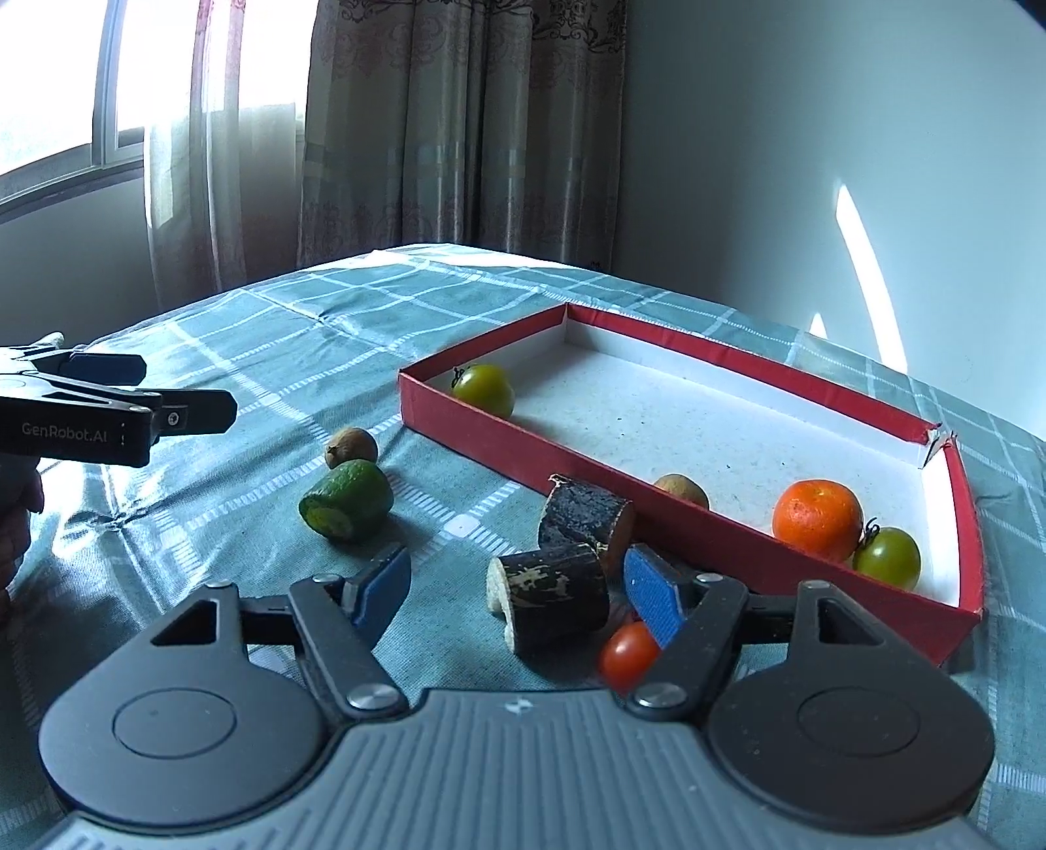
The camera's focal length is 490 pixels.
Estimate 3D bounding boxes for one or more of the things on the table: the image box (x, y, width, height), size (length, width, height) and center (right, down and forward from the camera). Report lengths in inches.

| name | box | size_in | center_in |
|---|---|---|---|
| dark brown cylindrical chunk | [486, 544, 123, 111] | [1.4, 1.0, 1.3] | [0.3, 2.5, 6.2] |

